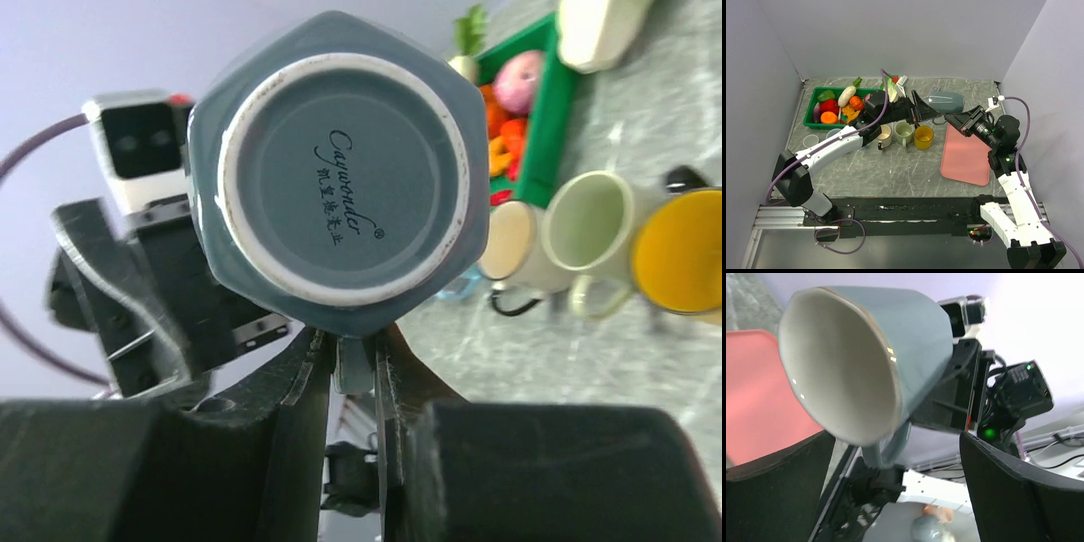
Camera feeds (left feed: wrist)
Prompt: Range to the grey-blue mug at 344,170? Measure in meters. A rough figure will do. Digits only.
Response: 0.08

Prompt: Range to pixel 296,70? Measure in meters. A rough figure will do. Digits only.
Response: 0.07

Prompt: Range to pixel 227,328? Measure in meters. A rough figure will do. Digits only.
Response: 0.24

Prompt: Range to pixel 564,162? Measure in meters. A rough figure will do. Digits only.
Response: 0.53

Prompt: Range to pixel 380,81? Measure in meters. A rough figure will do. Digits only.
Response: 0.08

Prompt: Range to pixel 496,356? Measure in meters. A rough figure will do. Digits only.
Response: 0.57

